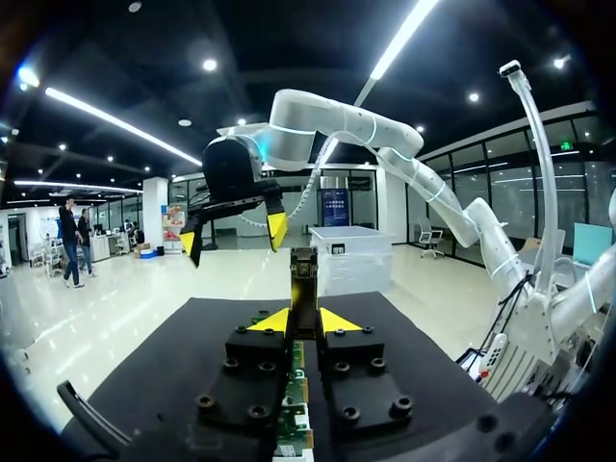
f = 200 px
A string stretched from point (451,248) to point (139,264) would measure 7.93 metres.
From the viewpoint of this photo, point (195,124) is 2.77 metres away.
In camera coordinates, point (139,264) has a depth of 3.76 metres.
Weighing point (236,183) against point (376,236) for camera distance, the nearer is point (236,183).
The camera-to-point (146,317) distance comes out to 1.62 metres.
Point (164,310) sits 1.85 metres from the camera.
